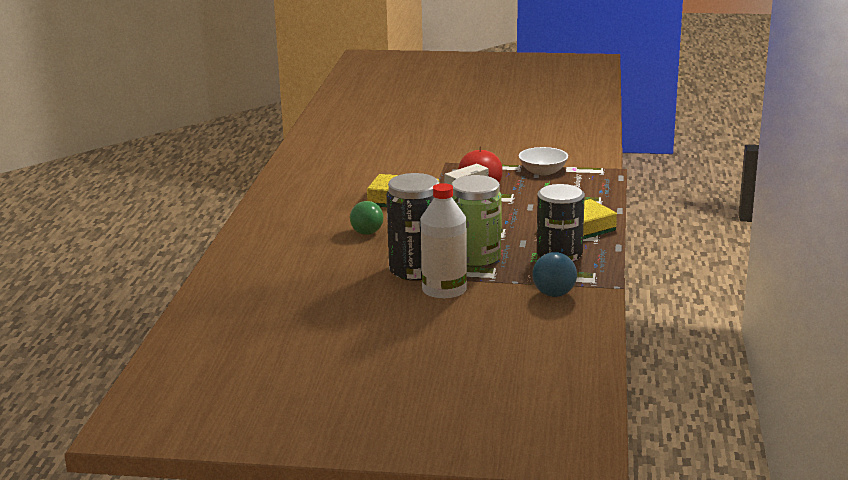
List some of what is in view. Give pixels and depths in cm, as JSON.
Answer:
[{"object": "jar", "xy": [480, 217], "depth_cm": 196.5}, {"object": "bottle", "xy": [443, 246], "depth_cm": 187.4}]

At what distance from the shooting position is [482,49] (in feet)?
19.38

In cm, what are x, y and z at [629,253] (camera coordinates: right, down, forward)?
(62.1, 4.1, 382.4)

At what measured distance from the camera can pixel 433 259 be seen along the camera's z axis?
6.193 feet

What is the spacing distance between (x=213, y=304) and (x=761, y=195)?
1641mm

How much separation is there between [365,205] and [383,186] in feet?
0.46

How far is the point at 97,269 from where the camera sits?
12.463ft

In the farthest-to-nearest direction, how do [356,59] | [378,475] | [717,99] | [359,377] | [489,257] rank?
[717,99], [356,59], [489,257], [359,377], [378,475]

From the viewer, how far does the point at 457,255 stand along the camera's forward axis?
1888 mm

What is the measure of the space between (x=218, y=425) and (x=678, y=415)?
64.87 inches

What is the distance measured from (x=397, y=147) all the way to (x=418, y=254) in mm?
615

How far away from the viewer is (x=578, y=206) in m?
1.98

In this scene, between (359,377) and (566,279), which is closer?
(359,377)

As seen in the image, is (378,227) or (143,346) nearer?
(143,346)

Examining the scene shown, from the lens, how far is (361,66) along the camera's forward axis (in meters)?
3.04

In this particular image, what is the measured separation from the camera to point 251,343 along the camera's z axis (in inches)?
70.66

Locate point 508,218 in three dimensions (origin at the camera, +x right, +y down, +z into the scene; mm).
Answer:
(146, -37, 2182)

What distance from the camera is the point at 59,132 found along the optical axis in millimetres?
4654
